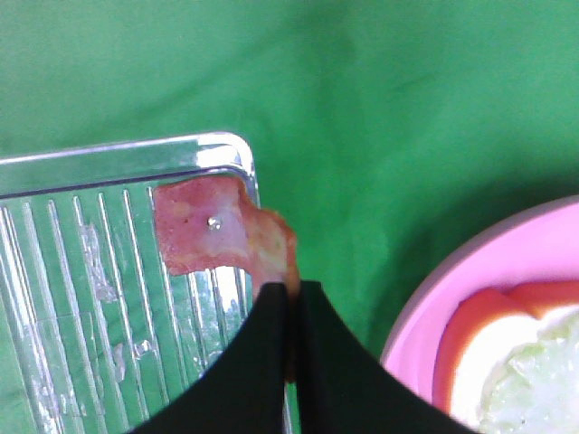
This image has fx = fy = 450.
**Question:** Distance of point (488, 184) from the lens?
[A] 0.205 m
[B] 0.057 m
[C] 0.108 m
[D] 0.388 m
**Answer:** A

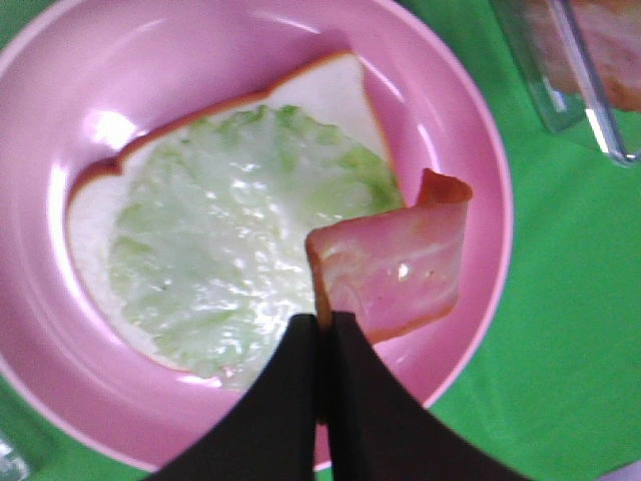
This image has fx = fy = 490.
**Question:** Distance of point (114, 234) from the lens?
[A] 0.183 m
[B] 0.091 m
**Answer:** A

